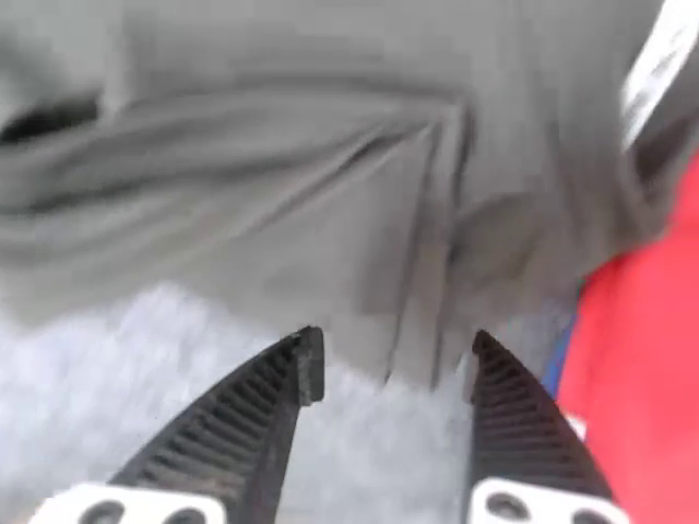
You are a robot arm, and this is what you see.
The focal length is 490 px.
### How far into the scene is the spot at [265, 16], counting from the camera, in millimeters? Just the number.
124

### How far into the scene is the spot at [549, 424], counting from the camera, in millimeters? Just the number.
94

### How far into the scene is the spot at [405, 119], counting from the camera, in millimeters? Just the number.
126

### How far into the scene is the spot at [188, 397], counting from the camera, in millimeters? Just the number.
179

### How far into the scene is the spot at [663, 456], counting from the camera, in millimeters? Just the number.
127

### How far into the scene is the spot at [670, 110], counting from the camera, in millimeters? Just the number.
124

